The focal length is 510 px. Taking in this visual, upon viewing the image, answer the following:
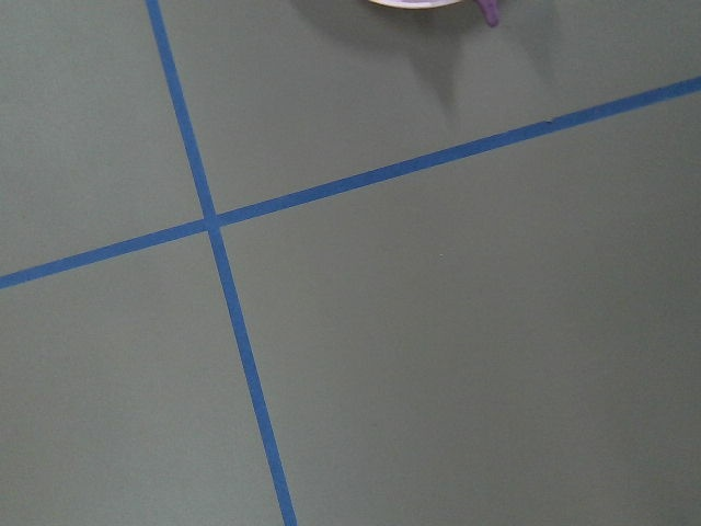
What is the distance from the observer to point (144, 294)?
408 millimetres

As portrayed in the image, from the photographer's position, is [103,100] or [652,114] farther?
[103,100]

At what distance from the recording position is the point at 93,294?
412 millimetres

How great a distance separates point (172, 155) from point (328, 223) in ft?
0.45

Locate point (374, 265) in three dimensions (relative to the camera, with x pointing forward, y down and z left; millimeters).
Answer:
(392, 0, -18)

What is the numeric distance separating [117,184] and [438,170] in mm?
255

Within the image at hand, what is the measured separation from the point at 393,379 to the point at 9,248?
332mm

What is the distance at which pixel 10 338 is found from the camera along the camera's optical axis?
16.49 inches

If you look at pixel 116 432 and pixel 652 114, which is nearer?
pixel 652 114

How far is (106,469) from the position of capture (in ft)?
1.36

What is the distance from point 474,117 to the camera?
1.258ft

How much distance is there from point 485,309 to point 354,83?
20.0cm

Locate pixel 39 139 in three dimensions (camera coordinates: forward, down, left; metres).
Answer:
(0.414, -0.103, 0.254)

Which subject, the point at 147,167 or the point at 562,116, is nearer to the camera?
the point at 562,116

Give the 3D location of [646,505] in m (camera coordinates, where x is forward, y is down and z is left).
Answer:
(0.377, 0.179, -0.221)

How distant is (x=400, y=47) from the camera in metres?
0.39

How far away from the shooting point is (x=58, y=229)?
1.357 feet

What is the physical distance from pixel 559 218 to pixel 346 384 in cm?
20.4

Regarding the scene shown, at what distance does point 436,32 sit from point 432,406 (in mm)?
284

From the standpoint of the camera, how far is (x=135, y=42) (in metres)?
0.41

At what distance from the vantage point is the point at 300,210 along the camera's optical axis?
396 millimetres
